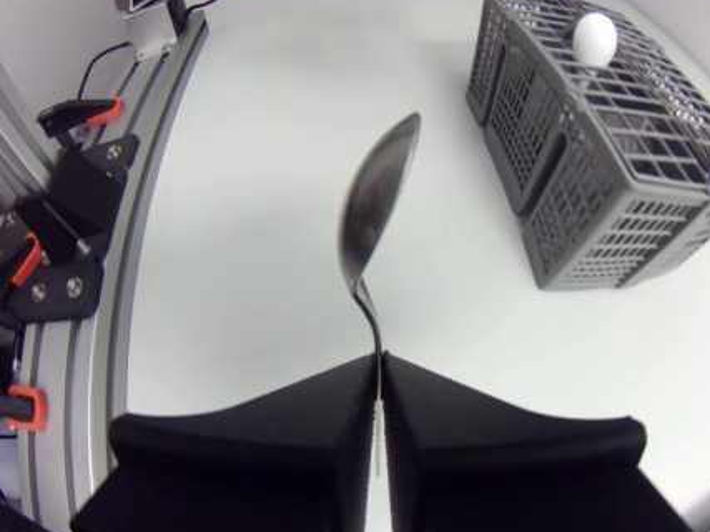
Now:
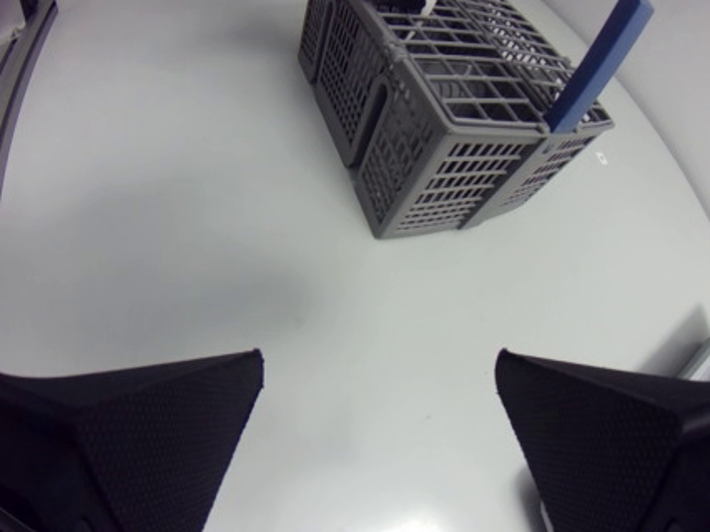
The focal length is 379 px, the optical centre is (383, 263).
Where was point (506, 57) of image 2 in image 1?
[670, 113]
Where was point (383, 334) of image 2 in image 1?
[534, 386]
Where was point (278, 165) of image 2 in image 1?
[448, 204]
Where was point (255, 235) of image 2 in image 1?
[421, 270]
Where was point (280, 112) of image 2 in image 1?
[449, 151]
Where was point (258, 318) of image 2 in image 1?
[415, 353]
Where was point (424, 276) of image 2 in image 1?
[580, 332]
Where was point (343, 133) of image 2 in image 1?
[514, 178]
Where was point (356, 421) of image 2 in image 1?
hidden
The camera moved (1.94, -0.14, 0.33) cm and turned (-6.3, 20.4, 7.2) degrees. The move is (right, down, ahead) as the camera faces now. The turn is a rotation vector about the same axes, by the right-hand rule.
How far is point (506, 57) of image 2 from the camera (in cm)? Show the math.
Match in image 1: (670, 113)
Lens distortion: too large to triangulate
Depth by eye ≈ 19.7 cm
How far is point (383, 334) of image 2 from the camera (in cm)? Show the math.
Match in image 1: (534, 386)
Lens distortion: too large to triangulate
Depth by eye ≈ 23.3 cm
